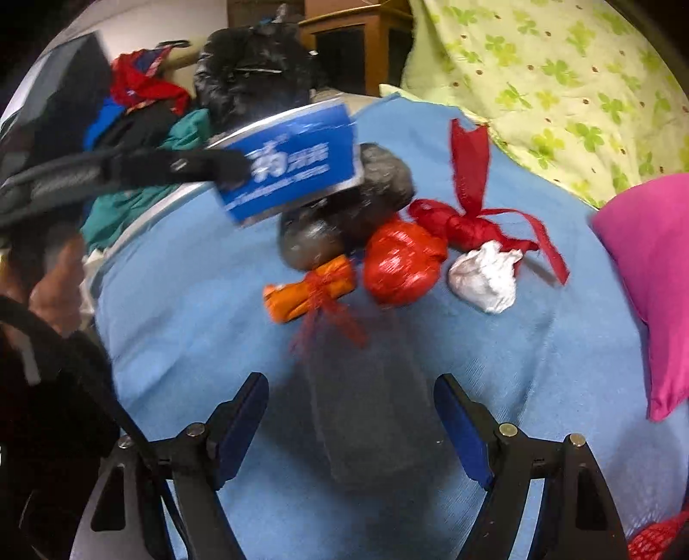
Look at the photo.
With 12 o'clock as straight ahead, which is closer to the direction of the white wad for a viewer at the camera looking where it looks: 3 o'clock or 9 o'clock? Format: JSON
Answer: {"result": "3 o'clock"}
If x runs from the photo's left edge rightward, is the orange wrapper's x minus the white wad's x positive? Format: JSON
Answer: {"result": "no"}
